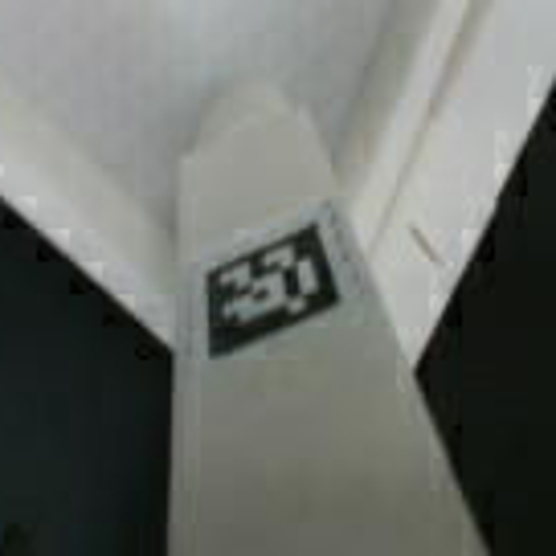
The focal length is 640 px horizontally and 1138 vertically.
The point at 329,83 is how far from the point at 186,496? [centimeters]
11.2 cm
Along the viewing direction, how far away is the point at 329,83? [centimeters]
17.9 cm
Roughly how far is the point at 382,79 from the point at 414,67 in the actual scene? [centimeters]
1.2 cm
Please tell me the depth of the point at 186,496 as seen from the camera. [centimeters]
7.9 cm
